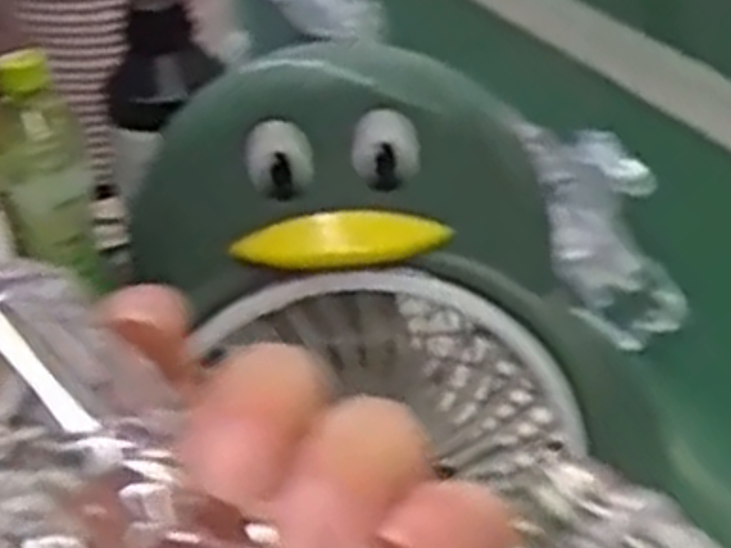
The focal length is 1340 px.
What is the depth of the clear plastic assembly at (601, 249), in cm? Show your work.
Edge pixels: (579, 130), (637, 352)
Real size ≈ 15.8 cm
Size in the image = √((637 - 579)² + (352 - 130)²) = 229 px
Distance = focal length · real size / size in the image = 1340 · 15.8 / 229 = 92.5 cm
